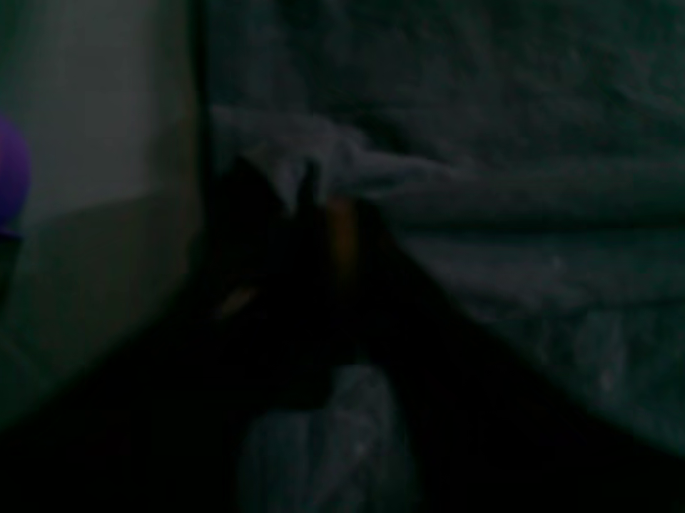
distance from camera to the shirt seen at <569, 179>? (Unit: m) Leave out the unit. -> 0.149
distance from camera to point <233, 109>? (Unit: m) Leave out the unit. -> 0.139
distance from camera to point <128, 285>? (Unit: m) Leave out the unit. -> 0.130
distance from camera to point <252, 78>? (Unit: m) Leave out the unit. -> 0.143
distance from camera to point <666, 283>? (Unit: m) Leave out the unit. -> 0.152
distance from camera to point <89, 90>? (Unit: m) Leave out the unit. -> 0.133
